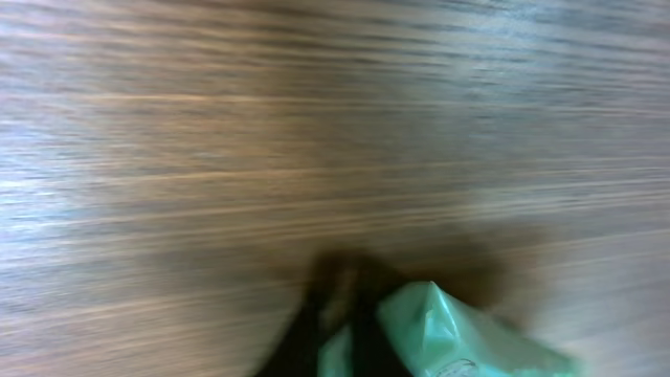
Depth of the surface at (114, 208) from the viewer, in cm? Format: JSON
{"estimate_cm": 6.4}
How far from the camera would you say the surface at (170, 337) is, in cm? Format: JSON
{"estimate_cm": 8.9}
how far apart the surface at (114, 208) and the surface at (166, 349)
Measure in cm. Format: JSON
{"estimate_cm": 4.9}
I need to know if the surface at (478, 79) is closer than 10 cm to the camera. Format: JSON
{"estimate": true}
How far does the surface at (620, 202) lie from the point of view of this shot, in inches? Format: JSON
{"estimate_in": 4.6}
